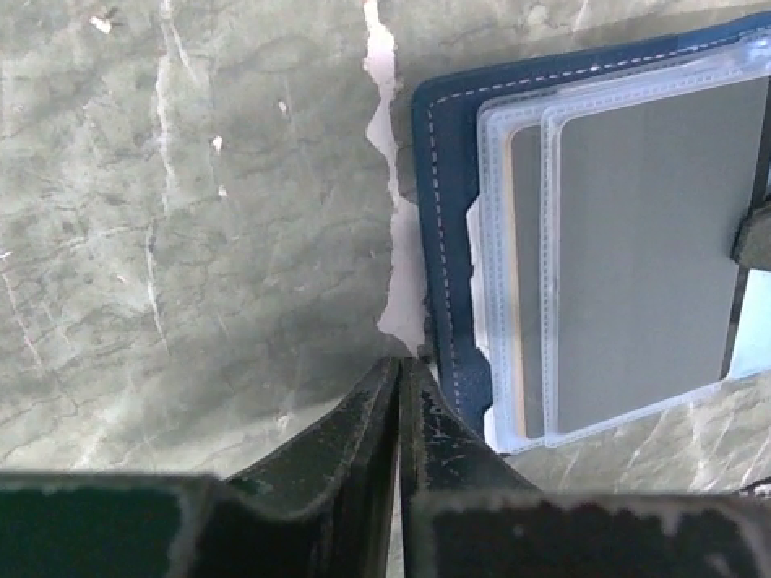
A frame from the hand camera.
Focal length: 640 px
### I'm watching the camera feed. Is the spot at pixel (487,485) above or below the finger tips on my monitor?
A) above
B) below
B

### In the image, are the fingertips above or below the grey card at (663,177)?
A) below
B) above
A

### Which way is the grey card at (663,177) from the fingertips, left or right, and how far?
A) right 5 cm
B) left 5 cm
A

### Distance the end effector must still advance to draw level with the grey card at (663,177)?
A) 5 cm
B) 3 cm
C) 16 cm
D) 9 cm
B

